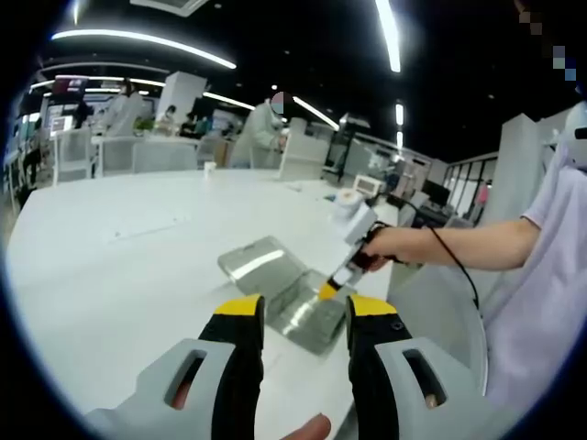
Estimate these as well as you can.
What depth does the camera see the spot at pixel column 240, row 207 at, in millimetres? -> About 750 millimetres.
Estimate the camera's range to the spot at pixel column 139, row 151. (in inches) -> Somewhere near 29.8 inches.
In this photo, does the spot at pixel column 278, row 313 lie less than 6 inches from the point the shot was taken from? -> No.
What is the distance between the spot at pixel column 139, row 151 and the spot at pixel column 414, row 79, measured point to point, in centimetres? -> Straight line: 383.8 centimetres.
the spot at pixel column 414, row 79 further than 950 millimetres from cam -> Yes.
